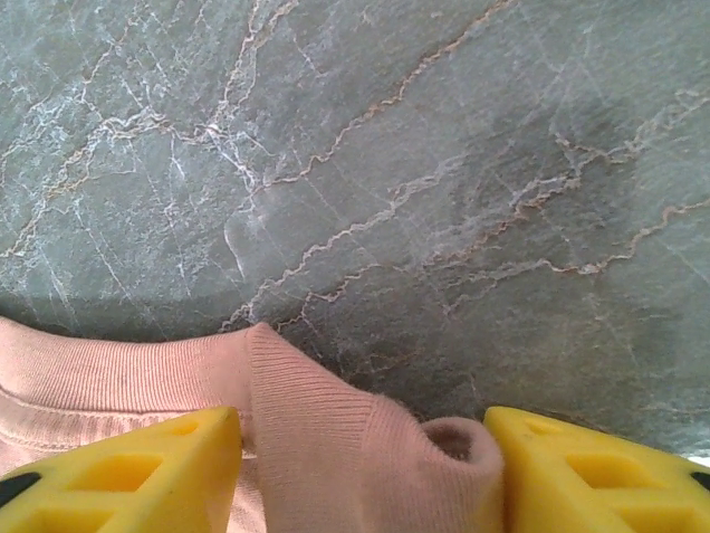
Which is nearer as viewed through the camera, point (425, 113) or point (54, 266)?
point (425, 113)

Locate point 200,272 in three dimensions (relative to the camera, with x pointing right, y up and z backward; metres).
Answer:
(-0.040, -0.001, -0.112)

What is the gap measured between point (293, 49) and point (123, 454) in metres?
0.08

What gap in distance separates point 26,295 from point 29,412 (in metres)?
0.04

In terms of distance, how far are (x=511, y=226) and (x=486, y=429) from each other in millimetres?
39

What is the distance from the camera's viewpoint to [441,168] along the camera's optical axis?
8.5cm

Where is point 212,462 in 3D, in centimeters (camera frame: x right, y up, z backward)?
(-2.5, -3.5, -7.8)

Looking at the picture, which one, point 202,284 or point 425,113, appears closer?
point 425,113

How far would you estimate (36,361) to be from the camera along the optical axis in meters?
0.12

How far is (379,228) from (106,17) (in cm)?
8.7

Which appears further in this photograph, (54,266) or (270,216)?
(54,266)

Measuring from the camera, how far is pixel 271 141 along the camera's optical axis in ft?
0.32

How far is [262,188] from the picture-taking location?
10.1 centimetres

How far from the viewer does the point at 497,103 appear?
0.08 metres

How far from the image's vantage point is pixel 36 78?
120 mm

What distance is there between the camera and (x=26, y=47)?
0.12m

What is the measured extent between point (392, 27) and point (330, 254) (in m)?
0.05

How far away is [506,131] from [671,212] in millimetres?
31

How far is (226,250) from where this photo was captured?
0.11m

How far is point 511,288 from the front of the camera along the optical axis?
85 mm

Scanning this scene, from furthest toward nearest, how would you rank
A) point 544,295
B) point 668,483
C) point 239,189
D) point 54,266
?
point 54,266, point 239,189, point 544,295, point 668,483

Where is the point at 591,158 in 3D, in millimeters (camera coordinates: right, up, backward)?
(41, 19, -75)

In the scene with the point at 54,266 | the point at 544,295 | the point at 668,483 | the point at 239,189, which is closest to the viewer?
the point at 668,483
